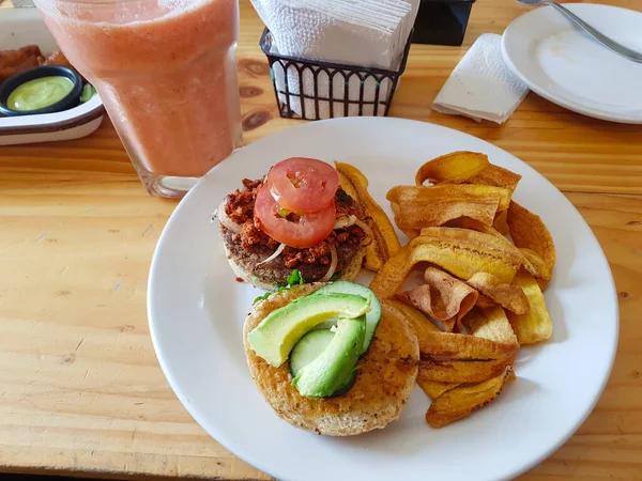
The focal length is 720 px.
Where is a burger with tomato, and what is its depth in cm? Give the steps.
Position in the image: (293, 226)
Edges: (220, 227), (367, 226)
Size in pixels = sqrt((367 - 220)**2 + (227 - 226)**2) = 147 px
True size ~ 9.3 cm
Distance from the camera = focal length * true size / size in pixels = 720 * 9.3 / 147 = 45.6 cm
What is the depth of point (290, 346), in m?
0.40
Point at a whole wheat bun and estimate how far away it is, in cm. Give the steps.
Position in the image: (367, 388)
Edges: (249, 367), (412, 386)
Size in pixels = sqrt((412 - 249)**2 + (386 - 367)**2) = 164 px
True size ~ 9.0 cm
Distance from the camera = focal length * true size / size in pixels = 720 * 9.0 / 164 = 39.5 cm
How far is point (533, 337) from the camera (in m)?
0.43
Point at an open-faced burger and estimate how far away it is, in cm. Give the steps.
Position in the image: (331, 358)
Edges: (245, 324), (412, 388)
Size in pixels = sqrt((412 - 245)**2 + (388 - 324)**2) = 179 px
True size ~ 9.8 cm
Distance from the camera = focal length * true size / size in pixels = 720 * 9.8 / 179 = 39.4 cm
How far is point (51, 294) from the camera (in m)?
0.49
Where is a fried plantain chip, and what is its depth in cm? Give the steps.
Position in the image: (449, 258)
Edges: (377, 274), (517, 249)
Size in pixels = sqrt((517 - 377)**2 + (274 - 249)**2) = 142 px
True size ~ 9.0 cm
Distance from the camera = focal length * true size / size in pixels = 720 * 9.0 / 142 = 45.6 cm
